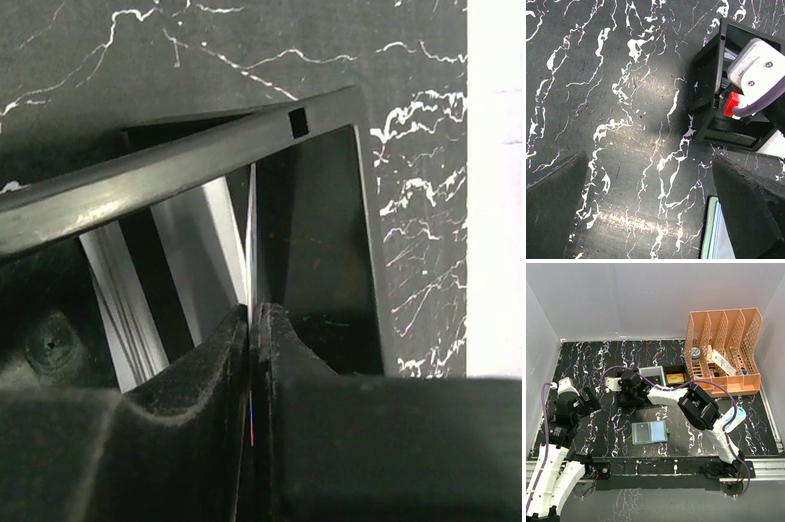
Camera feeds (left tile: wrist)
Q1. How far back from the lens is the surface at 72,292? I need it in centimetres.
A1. 16.0 cm.

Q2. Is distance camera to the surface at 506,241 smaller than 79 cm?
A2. Yes.

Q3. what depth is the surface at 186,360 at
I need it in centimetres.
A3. 9.4 cm.

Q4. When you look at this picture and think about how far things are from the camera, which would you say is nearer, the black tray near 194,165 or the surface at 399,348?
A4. The black tray near 194,165.

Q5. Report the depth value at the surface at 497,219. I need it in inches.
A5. 16.9 in.

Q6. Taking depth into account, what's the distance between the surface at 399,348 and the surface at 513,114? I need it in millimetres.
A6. 230 mm.

